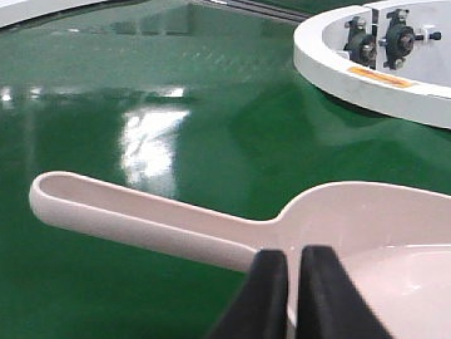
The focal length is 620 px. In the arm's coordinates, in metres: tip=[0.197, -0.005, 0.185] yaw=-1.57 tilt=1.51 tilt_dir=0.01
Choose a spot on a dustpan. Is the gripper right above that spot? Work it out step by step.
Dustpan: at (437, 274)
Going straight down, the gripper lands: below the picture
Gap right in the picture ≈ 0.089 m
Gap up in the picture ≈ 0.218 m
Picture right, in the arm's axes = (cos(yaw), sin(yaw)) = (cos(-1.57), sin(-1.57)) = (0.001, -1.000)
Picture up, in the arm's axes = (-sin(yaw), cos(yaw)) = (1.000, 0.001)
Move = gap right × picture right + gap up × picture up = 0.089 × (0.001, -1.000) + 0.218 × (1.000, 0.001) = (0.218, -0.089) m
Target = tip + move = (0.197, -0.005) + (0.218, -0.089) = (0.415, -0.094) m
Length of the move = √(0.218² + (-0.089)²) = 0.235 m
Lined up (within 0.02 m)? 0.235 ≥ 0.02, so no
